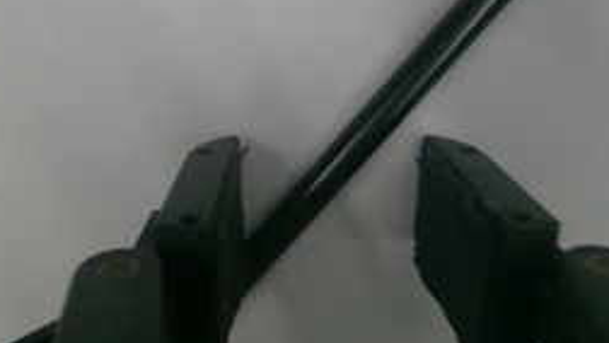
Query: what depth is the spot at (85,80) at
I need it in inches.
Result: The spot at (85,80) appears at a camera distance of 4.1 in.
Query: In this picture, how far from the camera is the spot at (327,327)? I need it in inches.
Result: The depth of the spot at (327,327) is 4.7 in.
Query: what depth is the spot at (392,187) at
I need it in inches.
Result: Relative to the camera, the spot at (392,187) sits at a depth of 4.4 in.
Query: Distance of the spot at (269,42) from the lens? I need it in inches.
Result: The distance between the lens and the spot at (269,42) is 4.0 in.
